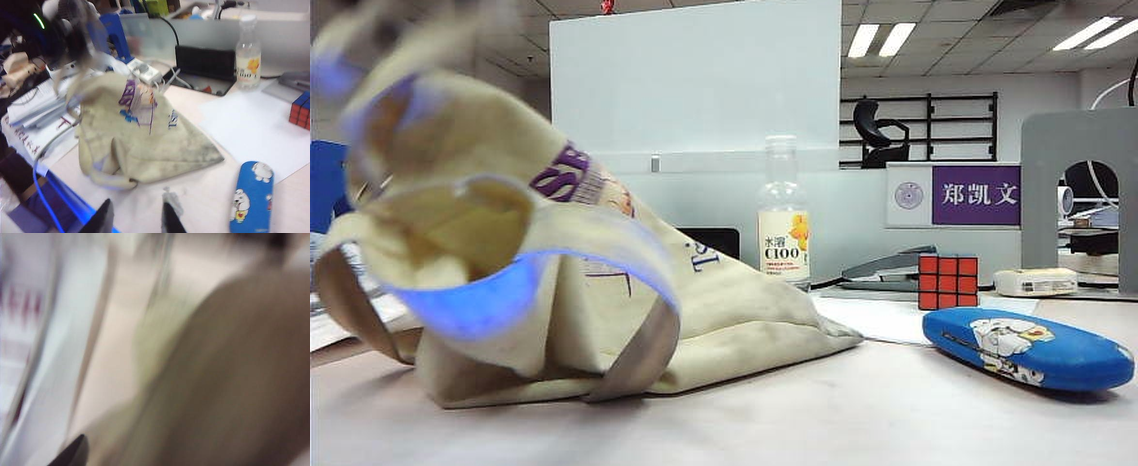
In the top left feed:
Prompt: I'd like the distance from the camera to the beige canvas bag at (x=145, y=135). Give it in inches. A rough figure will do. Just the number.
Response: 21

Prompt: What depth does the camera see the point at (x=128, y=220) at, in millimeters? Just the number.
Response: 447

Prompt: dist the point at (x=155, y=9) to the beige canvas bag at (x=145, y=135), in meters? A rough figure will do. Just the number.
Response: 0.76

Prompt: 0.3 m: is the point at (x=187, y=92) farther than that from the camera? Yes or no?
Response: yes

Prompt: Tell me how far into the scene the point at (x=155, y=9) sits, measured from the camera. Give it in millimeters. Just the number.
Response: 1051

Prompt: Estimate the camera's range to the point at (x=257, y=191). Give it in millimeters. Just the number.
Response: 392

